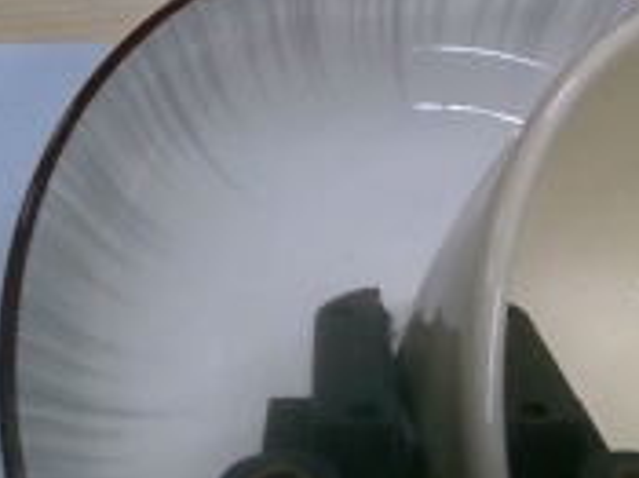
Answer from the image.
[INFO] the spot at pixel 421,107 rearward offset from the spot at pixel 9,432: 0.071 metres.
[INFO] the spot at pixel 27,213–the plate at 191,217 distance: 0.035 metres.
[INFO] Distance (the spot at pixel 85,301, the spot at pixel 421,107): 0.084 metres.
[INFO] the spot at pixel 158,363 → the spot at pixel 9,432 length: 0.035 metres.
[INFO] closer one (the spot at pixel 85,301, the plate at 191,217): The spot at pixel 85,301.
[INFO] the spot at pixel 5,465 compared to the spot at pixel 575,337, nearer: The spot at pixel 5,465.
